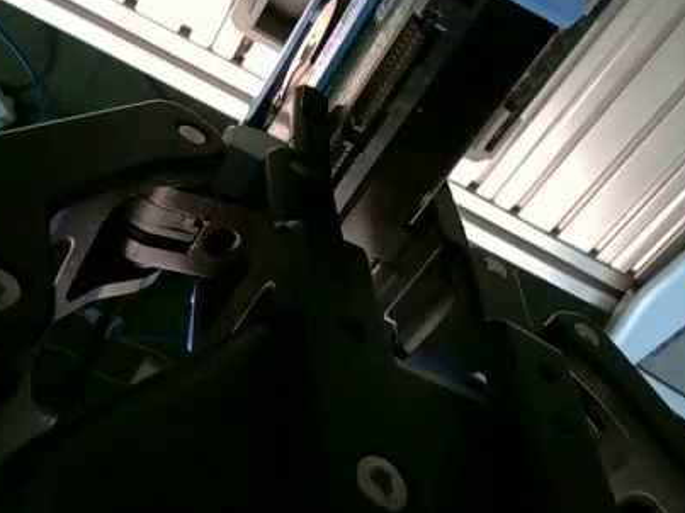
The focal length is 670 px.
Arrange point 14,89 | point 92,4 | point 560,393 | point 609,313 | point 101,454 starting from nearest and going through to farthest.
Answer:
point 101,454
point 560,393
point 92,4
point 609,313
point 14,89

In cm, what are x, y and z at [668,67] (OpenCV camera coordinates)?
(22.4, -13.0, 46.4)

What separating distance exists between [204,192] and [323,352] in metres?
0.039

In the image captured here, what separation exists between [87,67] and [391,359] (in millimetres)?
1376

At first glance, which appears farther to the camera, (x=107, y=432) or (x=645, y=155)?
(x=645, y=155)

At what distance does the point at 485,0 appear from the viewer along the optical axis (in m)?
0.113

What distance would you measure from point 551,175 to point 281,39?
0.233 m

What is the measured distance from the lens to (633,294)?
54.6 centimetres

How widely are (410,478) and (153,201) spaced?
0.055m

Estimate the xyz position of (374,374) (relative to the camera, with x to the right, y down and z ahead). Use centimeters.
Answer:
(0.4, 1.4, 8.2)

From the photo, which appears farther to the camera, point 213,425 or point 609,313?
point 609,313

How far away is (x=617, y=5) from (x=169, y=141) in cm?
42.1

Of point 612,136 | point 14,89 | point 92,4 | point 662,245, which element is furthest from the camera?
point 14,89

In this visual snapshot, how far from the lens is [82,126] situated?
0.319 ft

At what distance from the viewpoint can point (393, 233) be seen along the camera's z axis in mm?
138

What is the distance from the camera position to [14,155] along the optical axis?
8.6cm

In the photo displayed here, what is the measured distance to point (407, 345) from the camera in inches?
5.08

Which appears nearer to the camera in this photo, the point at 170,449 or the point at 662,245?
the point at 170,449

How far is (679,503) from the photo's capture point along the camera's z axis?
103 millimetres

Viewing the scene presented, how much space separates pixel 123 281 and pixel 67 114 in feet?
4.556

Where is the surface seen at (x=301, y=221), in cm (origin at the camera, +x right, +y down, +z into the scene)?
(-0.6, -0.5, 10.2)

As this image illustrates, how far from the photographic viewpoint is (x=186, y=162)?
104 millimetres

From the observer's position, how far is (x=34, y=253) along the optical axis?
7.5 centimetres
